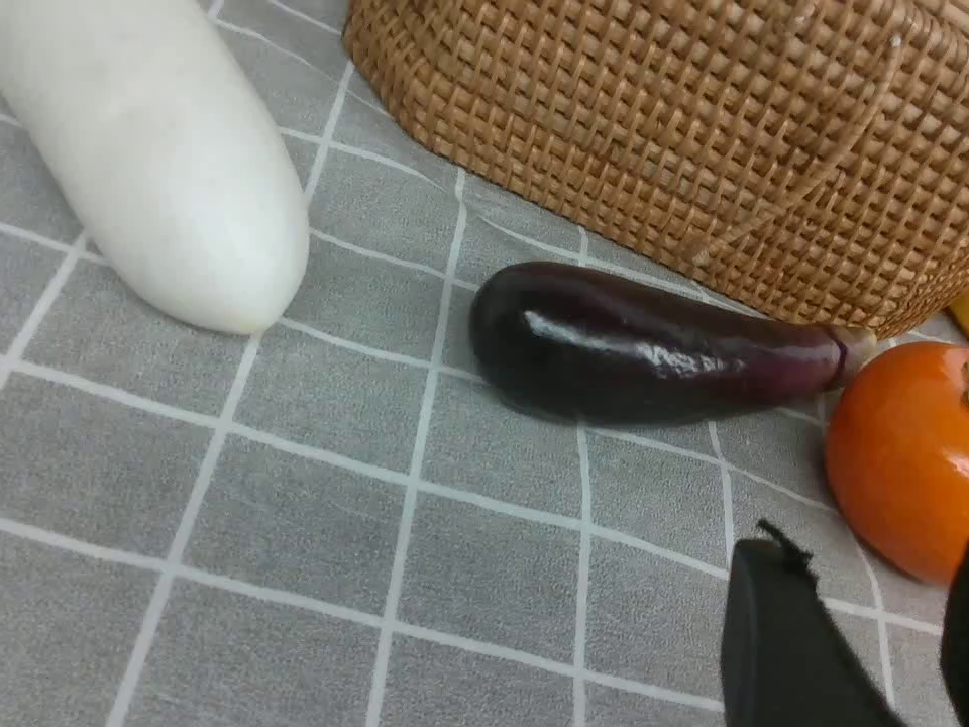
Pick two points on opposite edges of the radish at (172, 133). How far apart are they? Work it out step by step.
Actual span ≈ 5.6 cm
Opposite edges: (66, 199), (251, 86)
Apparent span = √((251 - 66)² + (199 - 86)²) = 217 px
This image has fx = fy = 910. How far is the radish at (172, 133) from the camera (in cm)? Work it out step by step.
Depth = focal length × actual span / apparent span = 910 × 5.6 / 217 = 23.5 cm
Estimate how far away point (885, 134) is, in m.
0.294
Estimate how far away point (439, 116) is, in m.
0.321
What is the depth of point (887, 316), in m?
0.339
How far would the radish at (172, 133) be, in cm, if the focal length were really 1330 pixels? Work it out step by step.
Depth = focal length × actual span / apparent span = 1330 × 5.6 / 217 = 34.3 cm
